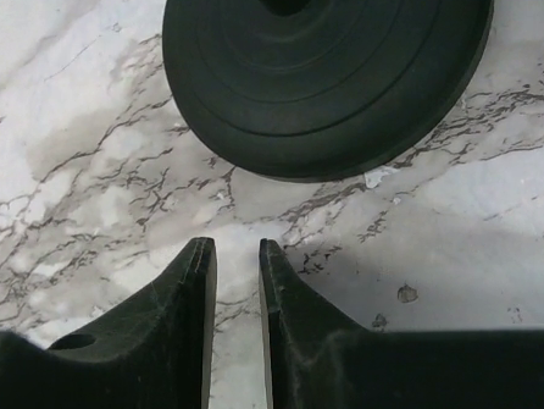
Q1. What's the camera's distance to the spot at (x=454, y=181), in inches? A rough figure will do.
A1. 6 in

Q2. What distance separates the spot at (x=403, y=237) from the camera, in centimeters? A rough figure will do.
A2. 15 cm

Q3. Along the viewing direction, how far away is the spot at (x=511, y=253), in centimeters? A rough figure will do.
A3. 13 cm

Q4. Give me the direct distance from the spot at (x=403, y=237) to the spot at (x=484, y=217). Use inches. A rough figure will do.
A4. 1 in

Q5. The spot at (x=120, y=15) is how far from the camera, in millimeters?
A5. 204 mm

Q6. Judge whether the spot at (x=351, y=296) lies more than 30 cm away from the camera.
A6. Nope

